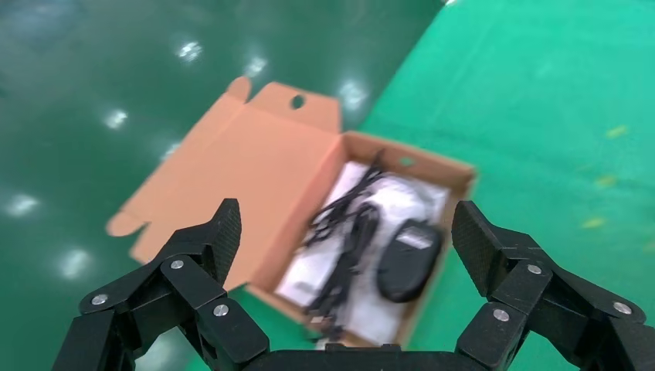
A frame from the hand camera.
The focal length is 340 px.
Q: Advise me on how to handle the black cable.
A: Grip the bundled cable gently around its middle and lift it slowly so it doesn't snag or pull on anything else.
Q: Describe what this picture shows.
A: A black two-fingered gripper is above an open cardboard box holding a bundled black cable and a dark, rounded object that looks like a computer mouse, set on a green surface beside a shiny dark green floor.
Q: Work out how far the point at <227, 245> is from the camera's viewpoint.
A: About 13.7 centimeters
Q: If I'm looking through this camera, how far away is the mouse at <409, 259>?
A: About 34.7 centimeters
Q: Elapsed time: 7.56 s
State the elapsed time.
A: The elapsed time is 7.56 s.
